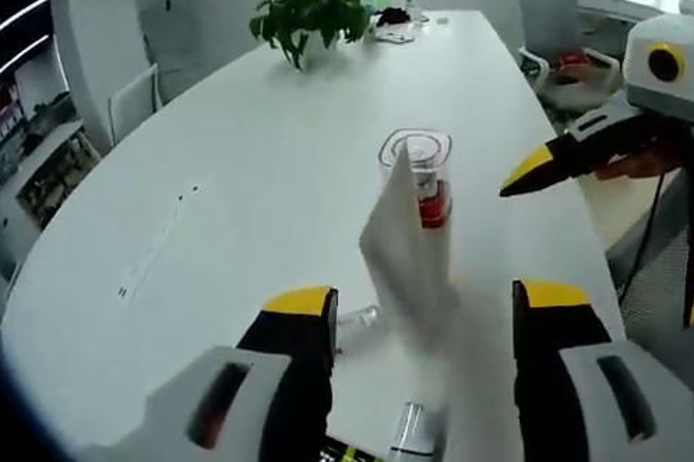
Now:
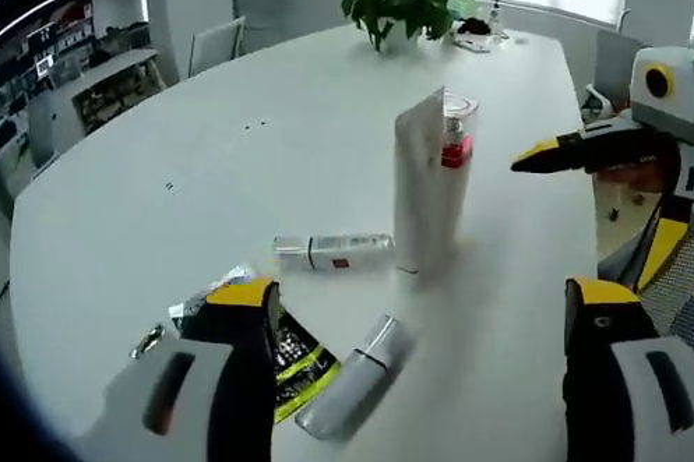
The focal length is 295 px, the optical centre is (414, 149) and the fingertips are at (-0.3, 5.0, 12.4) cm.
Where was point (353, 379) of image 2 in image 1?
out of view
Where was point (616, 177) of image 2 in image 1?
[615, 172]
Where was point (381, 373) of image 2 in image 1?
[429, 461]
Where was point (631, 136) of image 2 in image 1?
[631, 124]
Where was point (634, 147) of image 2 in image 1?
[635, 135]
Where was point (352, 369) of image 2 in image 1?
out of view
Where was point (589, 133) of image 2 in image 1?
[584, 132]
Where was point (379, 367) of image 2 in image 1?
[422, 458]
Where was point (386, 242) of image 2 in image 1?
[373, 313]
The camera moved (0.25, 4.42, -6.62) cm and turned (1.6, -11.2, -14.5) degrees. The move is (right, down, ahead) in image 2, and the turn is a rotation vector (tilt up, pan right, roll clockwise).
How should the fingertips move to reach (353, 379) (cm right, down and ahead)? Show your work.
Same point in image 1: out of view, so can't triangulate
Estimated depth ≈ 16.4 cm
Right of the camera ≈ -4.5 cm
Down from the camera ≈ 16.8 cm
Offset = (right, down, depth) − fingertips = (-4.5, 16.8, 16.4) − (-0.3, 5.0, 12.4) = (-4.2, 11.8, 4.0) cm
Between the fingers? no
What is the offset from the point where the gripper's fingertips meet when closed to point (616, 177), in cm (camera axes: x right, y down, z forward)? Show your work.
Same point in image 1: (615, 172)
Lens distortion: noticeable, but triangulation still works here
Corrected for the turn = (615, 172) rotated by (-1.6, 11.2, 14.5) degrees = (698, 252)
Shift in x = 698 − 616 = 82 px
Pixels from centre = 698 − 414 = 284 px
Depth = (focal length × move right − pixels from centre × move ahead) / shift = (295 × 0.25 − 284 × (-6.62)) / 82 = (73.75 − (-1880.08)) / 82 = 1953.83 / 82 = 23.8 cm
Right of the camera ≈ 19.7 cm
Down from the camera ≈ 2.8 cm
Offset = (right, down, depth) − fingertips = (19.7, 2.8, 23.8) − (-0.3, 5.0, 12.4) = (20.0, -2.2, 11.4) cm
Between the fingers? no
